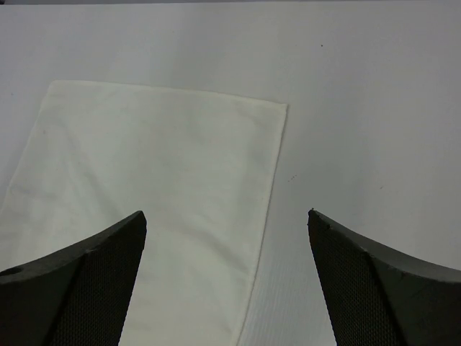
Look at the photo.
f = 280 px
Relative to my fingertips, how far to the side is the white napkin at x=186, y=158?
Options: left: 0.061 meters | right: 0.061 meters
left: 0.061 meters
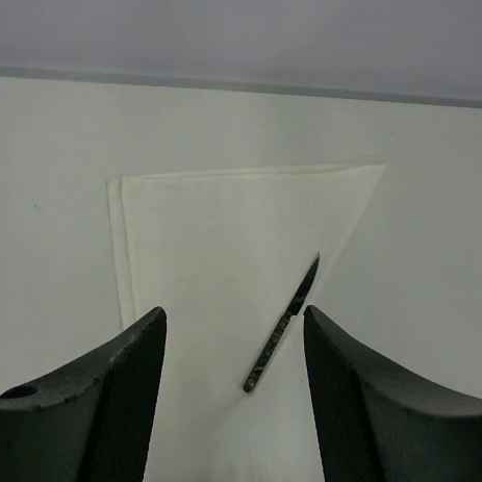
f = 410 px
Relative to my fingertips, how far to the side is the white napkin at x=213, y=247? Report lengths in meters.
left: 0.020 meters
